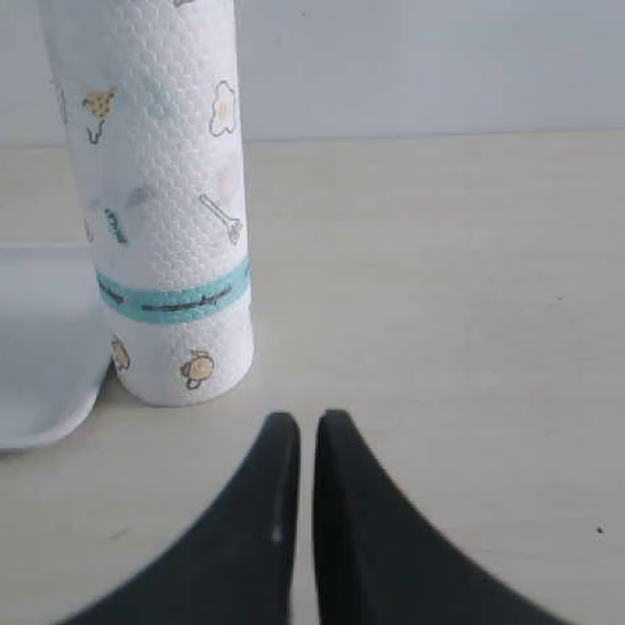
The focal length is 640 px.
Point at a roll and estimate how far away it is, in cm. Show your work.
Position in the image: (159, 197)
Edge pixels: (84, 204), (245, 194)
Size in pixels = √((245 − 84)² + (204 − 194)²) = 161 px
Physical size ≈ 7.8 cm
Distance = focal length × physical size ÷ size in pixels = 640 × 7.8 ÷ 161 = 31.0 cm
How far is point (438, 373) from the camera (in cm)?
38.9
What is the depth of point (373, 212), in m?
0.557
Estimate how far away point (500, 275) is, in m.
0.475
